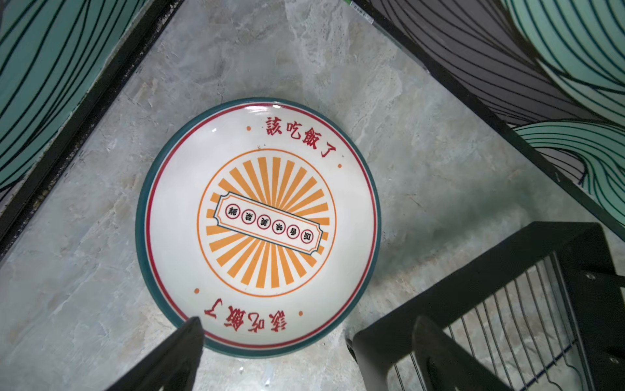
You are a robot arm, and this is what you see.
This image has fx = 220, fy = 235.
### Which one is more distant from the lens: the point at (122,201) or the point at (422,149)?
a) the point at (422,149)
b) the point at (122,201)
a) the point at (422,149)

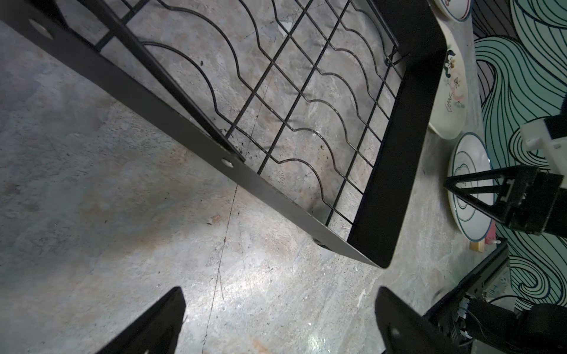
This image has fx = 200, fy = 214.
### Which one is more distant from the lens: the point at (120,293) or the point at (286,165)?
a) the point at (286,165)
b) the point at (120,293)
a) the point at (286,165)

